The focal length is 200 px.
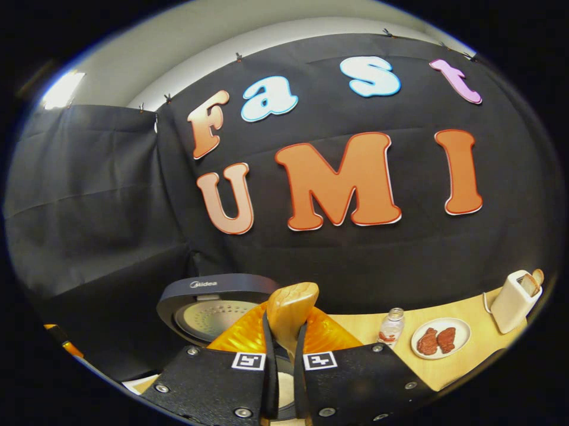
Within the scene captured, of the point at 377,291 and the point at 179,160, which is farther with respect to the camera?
the point at 179,160

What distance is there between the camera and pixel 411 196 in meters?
0.47

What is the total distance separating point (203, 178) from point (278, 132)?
39.5cm

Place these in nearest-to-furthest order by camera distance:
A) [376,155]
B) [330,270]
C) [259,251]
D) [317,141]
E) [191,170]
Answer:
[376,155] → [317,141] → [330,270] → [259,251] → [191,170]

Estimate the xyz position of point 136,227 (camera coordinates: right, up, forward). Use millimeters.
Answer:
(-656, -69, 658)

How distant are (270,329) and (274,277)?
0.66m

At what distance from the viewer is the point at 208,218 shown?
84.7cm

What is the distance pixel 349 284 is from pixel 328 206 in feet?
1.05

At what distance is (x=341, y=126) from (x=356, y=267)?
1.680 feet

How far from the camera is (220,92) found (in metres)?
0.65

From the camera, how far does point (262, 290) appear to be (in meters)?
0.21

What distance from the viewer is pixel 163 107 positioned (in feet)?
2.61

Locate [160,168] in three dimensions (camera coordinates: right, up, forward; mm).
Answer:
(-662, 273, 845)

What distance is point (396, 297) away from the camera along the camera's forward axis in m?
0.53

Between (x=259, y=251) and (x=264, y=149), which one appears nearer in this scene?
(x=264, y=149)

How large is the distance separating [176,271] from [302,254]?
0.63m

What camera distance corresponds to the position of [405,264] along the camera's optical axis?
506 mm

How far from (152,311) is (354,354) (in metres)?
0.92

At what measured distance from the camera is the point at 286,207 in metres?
0.63

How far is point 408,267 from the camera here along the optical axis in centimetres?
50.3

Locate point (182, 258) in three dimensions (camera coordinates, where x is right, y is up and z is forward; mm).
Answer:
(-514, -261, 841)

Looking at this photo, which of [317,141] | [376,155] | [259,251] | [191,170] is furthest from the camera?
[191,170]
